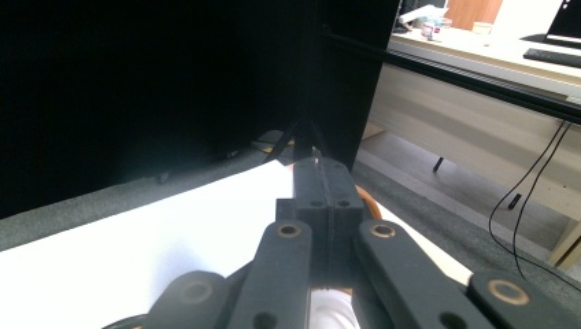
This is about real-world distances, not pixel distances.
| pixel x=535, y=119 / pixel x=237, y=229 distance | 121.8 cm |
| farther item, pixel x=535, y=119 vs pixel x=413, y=262 | pixel x=535, y=119 |
| camera depth of pixel x=237, y=229 | 44.7 cm |
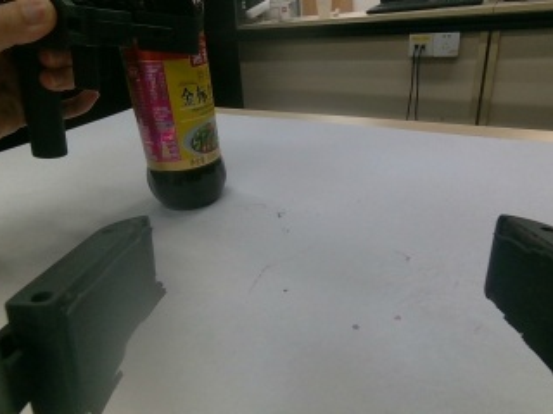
| pixel x=308, y=173 / pixel x=322, y=357 distance | 21.0 cm |
| farther item, pixel x=448, y=40 vs pixel x=286, y=354 | pixel x=448, y=40 |
| camera depth of pixel x=362, y=150 | 39.1 cm |
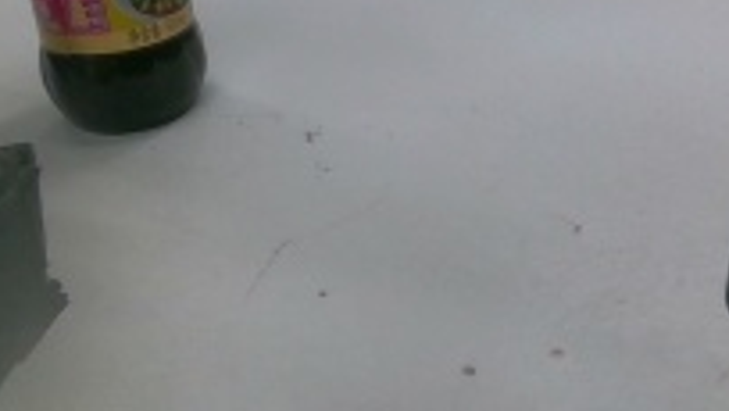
| pixel x=377, y=162 / pixel x=148, y=26 distance | 9.8 cm |
| farther item, pixel x=148, y=26 vs pixel x=527, y=362 | pixel x=148, y=26 |
| camera depth of pixel x=444, y=55 | 34.0 cm |
